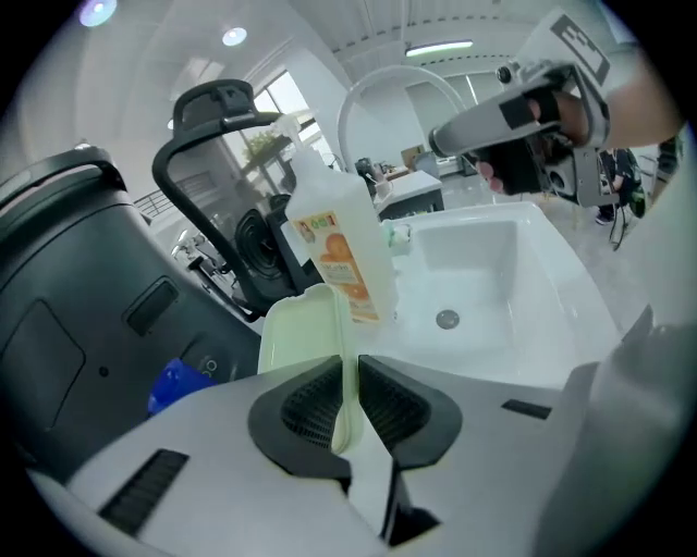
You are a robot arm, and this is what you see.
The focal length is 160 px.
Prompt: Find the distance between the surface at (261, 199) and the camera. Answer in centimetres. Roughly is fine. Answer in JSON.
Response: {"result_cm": 51}

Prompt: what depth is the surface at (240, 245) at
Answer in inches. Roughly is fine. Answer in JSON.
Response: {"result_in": 19}

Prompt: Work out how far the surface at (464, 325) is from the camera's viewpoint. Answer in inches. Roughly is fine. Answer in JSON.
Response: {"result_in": 14}

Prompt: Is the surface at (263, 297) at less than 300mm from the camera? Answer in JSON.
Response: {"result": false}

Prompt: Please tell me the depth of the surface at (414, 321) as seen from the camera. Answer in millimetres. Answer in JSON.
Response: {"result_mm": 410}

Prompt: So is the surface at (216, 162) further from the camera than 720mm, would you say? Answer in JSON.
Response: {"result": false}

